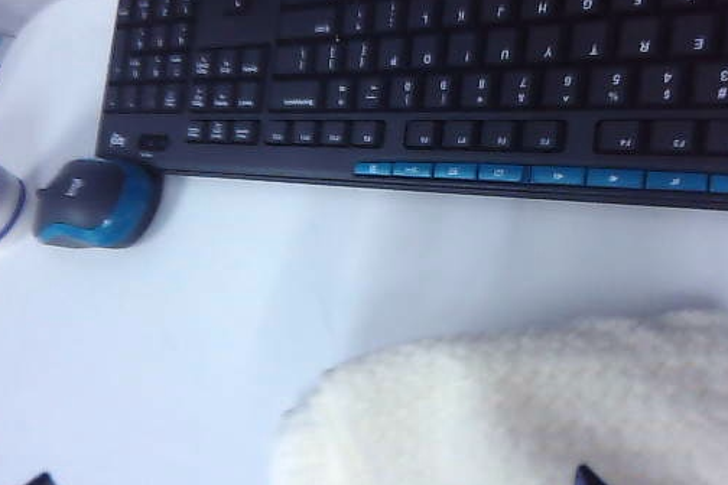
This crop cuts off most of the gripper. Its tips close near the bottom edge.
Operator: Is the cloth near column 432, row 455 inside 9 inches of the manipulator's finger tips?
a. No b. Yes
Robot: b.
